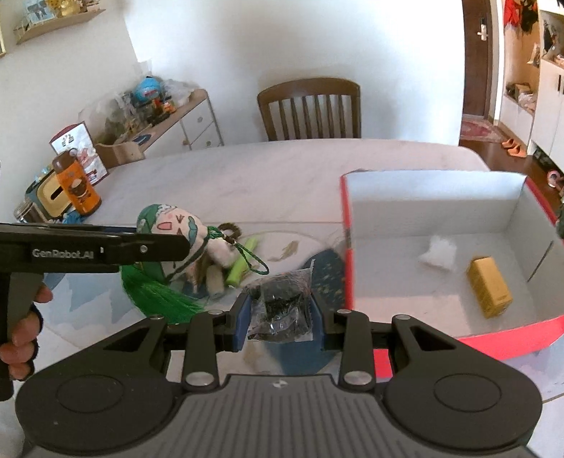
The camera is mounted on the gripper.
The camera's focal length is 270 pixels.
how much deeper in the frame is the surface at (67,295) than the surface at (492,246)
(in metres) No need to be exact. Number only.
0.09
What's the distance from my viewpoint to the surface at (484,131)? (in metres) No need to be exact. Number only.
2.01
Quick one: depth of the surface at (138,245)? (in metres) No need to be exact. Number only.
0.14
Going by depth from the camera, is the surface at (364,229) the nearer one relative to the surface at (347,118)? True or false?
True
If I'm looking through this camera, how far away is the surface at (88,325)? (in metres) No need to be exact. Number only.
0.35
